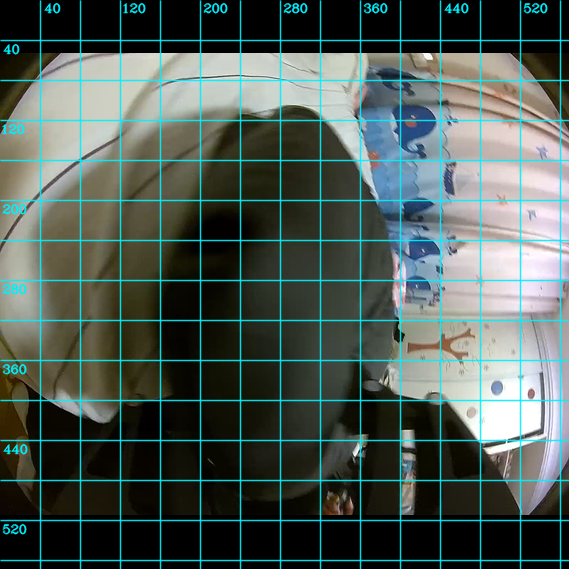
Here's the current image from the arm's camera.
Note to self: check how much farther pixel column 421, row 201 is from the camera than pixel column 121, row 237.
90 cm.
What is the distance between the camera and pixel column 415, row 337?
159 cm.
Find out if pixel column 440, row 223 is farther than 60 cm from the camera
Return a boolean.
True
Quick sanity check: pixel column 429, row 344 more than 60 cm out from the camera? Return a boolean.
True
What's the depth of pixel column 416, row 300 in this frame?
152 cm.
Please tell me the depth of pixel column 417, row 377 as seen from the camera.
139 cm.
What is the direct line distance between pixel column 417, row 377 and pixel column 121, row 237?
186 cm.
